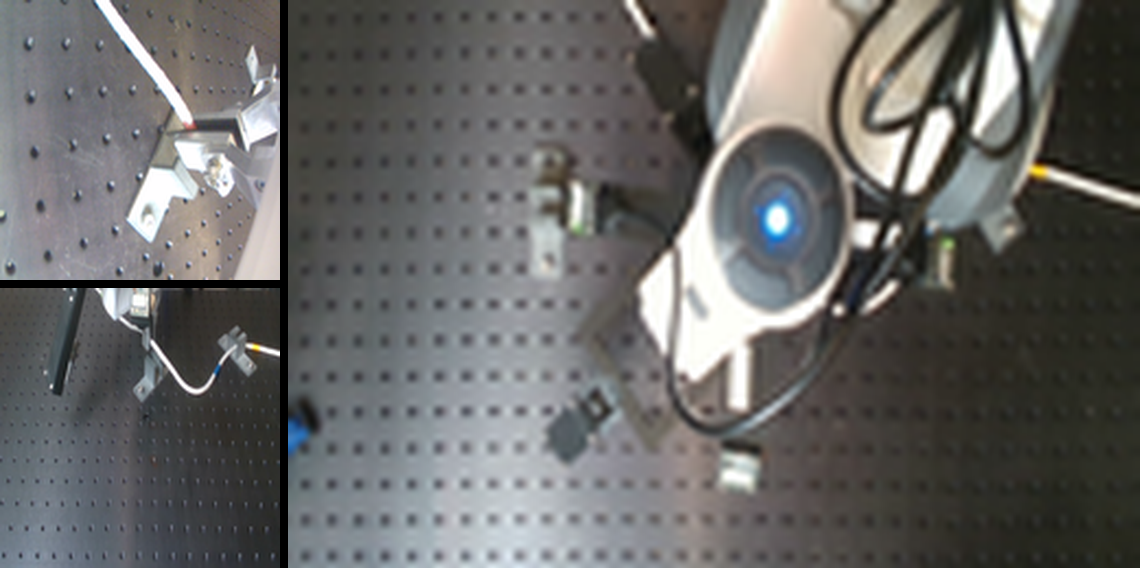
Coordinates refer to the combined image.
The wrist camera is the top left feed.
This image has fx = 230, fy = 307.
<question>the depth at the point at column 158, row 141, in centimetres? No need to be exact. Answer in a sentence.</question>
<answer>From where the picture was taken, the point at column 158, row 141 is about 19 cm away.</answer>
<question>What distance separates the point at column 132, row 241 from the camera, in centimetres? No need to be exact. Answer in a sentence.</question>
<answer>The range from the camera to the point at column 132, row 241 is 17 cm.</answer>
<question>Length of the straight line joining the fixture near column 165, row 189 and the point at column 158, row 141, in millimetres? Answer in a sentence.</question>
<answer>The distance from the fixture near column 165, row 189 to the point at column 158, row 141 is 30 mm.</answer>
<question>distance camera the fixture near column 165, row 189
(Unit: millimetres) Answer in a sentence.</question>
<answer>Measured from the camera, the fixture near column 165, row 189 is 184 mm away.</answer>
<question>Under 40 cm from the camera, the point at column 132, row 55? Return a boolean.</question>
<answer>True</answer>
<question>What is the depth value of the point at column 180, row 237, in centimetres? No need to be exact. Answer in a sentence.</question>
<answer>Looking through the camera, the point at column 180, row 237 is about 20 cm away.</answer>
